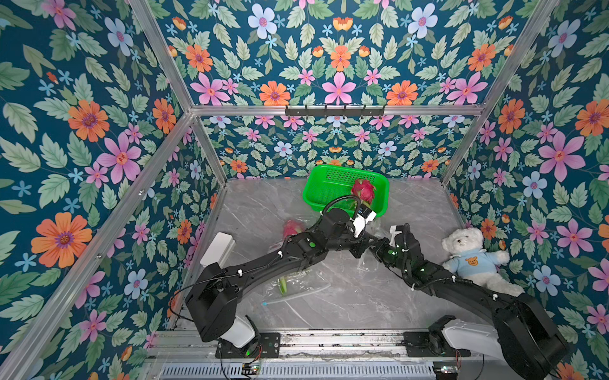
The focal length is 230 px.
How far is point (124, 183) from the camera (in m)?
0.666
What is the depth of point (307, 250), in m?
0.563
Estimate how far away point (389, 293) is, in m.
0.862
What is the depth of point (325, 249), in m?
0.598
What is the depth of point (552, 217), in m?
0.695
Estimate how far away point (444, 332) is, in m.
0.632
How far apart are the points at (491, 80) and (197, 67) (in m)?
1.081
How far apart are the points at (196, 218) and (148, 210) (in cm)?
28.1
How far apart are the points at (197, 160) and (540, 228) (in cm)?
131.4
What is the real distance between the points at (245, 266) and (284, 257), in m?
0.089
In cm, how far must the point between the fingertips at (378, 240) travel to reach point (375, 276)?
24.2
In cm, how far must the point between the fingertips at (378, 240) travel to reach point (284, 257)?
32.9
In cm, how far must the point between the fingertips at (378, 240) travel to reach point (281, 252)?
33.7
